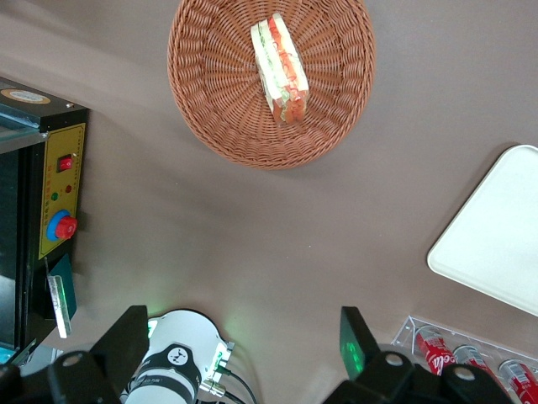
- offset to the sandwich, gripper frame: 24 mm to the right, then 183 mm up, then 281 mm forward
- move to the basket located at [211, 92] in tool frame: 81 mm to the left, then 172 mm up, then 388 mm forward
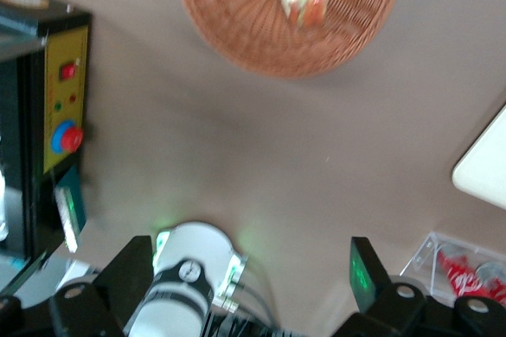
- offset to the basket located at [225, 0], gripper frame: 65 mm to the left, then 191 mm up, then 363 mm forward
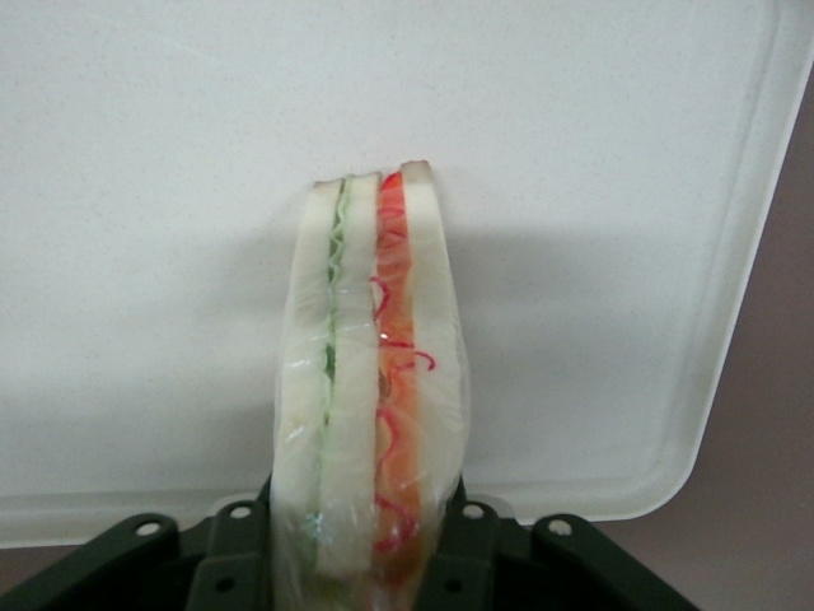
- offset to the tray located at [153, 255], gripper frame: 88 mm to the left, then 69 mm up, then 41 mm forward
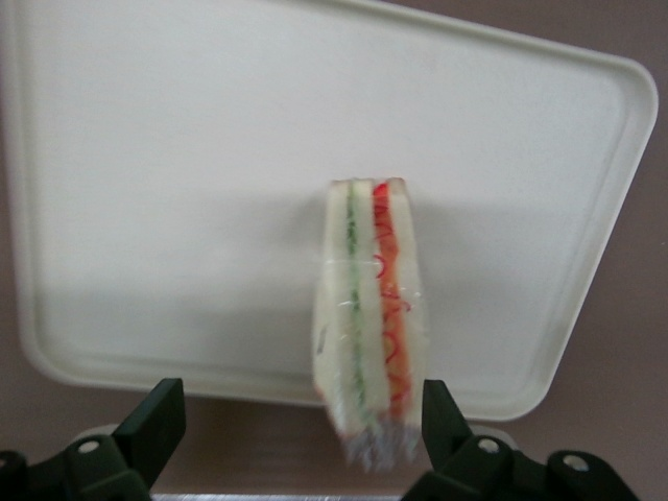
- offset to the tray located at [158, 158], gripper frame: 96 mm to the left, then 97 mm up, then 99 mm forward
